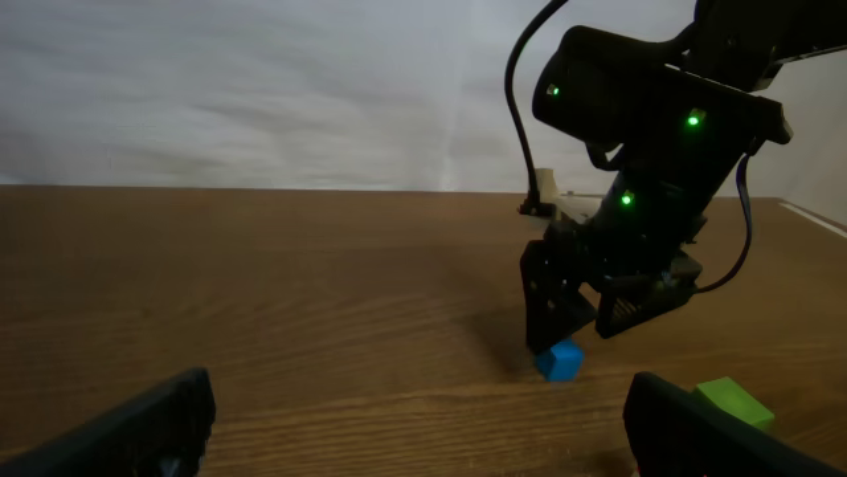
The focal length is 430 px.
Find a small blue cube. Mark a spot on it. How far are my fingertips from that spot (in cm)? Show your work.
Where the fingertips would meet: at (415, 398), depth ~ 9.6 cm
Small blue cube: at (557, 362), depth ~ 35.1 cm
Forward = object depth - fingertip depth = 35.1 - 9.6 = 25.5 cm
Right of the fingertips ~ 11.8 cm
Down from the fingertips ~ 6.5 cm
Distance = sqrt(forward**2 + right**2 + down**2) = sqrt(25.5**2 + 11.8**2 + 6.5**2) = 28.8 cm
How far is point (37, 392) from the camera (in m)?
0.285
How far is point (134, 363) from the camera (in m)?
0.317
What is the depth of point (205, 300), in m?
0.389
